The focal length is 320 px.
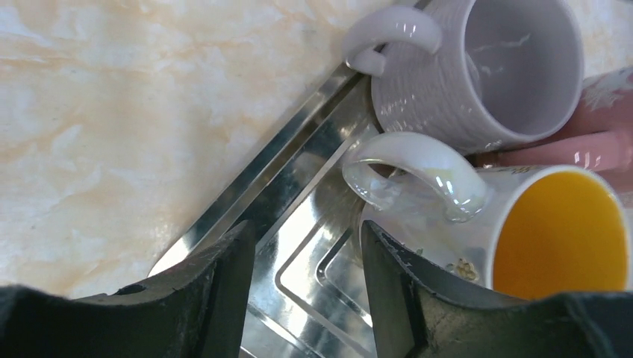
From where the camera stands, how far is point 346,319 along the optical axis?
0.234 metres

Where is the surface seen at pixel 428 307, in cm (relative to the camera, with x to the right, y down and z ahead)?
(2.2, 2.5, 6.4)

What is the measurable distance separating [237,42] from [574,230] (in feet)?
0.716

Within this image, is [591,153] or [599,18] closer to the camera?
[591,153]

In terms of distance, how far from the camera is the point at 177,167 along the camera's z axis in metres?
0.199

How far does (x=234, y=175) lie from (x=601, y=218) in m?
0.196

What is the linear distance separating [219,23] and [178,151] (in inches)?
3.37

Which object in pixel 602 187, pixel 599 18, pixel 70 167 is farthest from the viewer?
pixel 599 18

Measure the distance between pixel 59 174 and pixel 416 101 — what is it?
0.689ft

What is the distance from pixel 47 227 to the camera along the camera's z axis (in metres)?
0.178

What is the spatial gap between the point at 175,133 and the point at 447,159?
0.157 metres

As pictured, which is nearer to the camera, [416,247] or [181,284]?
[181,284]

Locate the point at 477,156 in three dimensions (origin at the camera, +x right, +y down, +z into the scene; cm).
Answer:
(11.0, -1.7, 22.1)

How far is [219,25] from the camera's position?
0.205 metres

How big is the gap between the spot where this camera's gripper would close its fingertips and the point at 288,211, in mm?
73

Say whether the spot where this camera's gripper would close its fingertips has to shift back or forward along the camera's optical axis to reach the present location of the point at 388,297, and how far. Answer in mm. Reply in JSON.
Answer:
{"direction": "back", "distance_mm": 52}

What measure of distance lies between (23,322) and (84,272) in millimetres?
186

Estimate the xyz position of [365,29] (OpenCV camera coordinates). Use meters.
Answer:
(0.026, -0.081, 0.172)

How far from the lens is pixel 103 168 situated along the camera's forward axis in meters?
0.186

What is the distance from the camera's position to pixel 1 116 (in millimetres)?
171

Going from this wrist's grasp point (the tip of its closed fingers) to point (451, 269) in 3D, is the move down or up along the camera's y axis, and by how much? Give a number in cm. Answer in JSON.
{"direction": "down", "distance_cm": 1.8}

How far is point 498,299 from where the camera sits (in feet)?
0.212

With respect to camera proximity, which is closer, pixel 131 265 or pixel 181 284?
pixel 181 284

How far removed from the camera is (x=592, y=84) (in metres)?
0.191

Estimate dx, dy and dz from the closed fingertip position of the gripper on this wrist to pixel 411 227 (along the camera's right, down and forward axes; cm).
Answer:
(5.4, 0.4, 2.1)

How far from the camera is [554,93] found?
19.4cm

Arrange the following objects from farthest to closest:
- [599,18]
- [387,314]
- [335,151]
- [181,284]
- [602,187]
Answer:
[599,18], [335,151], [602,187], [387,314], [181,284]
